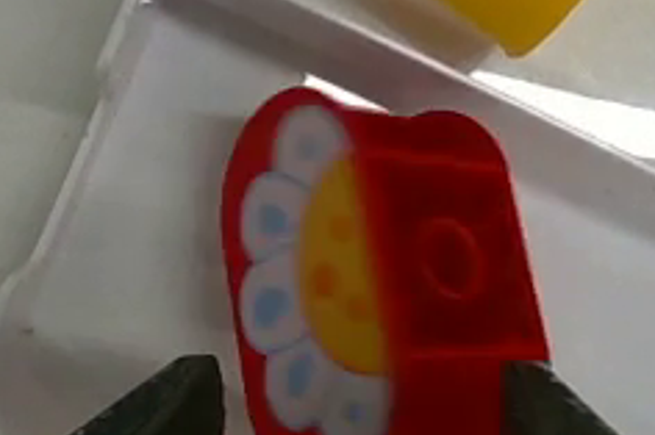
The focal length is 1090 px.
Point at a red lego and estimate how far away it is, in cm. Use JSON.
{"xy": [370, 228], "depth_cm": 16.1}
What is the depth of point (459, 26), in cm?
20.4
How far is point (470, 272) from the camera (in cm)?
16.5
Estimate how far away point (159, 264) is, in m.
0.197
